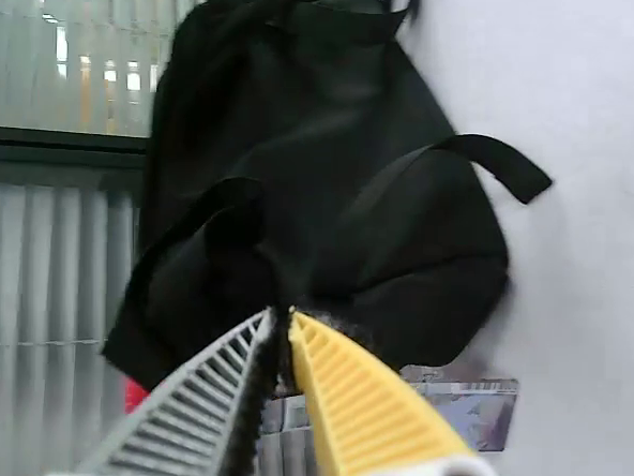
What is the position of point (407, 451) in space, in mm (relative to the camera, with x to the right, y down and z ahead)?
(16, 37, 84)

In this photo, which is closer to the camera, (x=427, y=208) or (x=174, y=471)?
(x=174, y=471)

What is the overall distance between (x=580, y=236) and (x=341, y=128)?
20.4 centimetres

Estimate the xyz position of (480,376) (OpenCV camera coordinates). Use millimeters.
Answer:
(110, 93, 324)

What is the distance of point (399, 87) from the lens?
41.0cm

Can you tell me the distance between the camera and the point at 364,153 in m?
0.373

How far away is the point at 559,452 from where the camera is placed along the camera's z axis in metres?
0.259

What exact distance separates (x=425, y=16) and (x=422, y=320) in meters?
0.265

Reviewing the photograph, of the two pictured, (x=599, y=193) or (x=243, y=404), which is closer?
(x=243, y=404)

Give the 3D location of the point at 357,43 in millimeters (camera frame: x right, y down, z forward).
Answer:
(36, -173, 434)

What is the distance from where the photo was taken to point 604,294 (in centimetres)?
23.7

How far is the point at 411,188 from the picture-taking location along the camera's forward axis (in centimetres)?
29.9

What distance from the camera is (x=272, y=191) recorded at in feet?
1.159

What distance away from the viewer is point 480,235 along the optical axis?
0.303m

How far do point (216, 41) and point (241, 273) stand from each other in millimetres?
234

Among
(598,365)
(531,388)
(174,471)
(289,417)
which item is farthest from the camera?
(289,417)

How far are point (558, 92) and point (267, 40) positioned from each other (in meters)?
0.268

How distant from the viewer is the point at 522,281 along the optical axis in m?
0.292

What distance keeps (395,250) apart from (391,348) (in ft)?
0.193

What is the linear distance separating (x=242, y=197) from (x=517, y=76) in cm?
19.1

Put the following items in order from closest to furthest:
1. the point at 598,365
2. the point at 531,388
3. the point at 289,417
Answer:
1. the point at 598,365
2. the point at 531,388
3. the point at 289,417

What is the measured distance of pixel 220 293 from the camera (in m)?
0.276

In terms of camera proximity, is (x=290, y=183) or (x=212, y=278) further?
(x=290, y=183)
